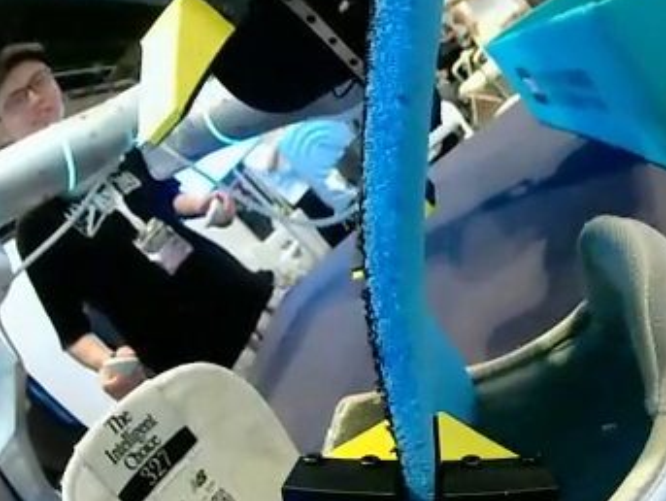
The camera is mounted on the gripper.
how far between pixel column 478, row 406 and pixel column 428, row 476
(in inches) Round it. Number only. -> 2
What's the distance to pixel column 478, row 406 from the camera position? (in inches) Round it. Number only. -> 5
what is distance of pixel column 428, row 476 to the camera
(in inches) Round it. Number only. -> 3
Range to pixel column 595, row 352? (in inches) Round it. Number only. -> 4
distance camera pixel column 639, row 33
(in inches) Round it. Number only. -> 7
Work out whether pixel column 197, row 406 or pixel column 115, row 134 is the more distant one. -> pixel column 115, row 134
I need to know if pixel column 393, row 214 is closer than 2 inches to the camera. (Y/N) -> N.
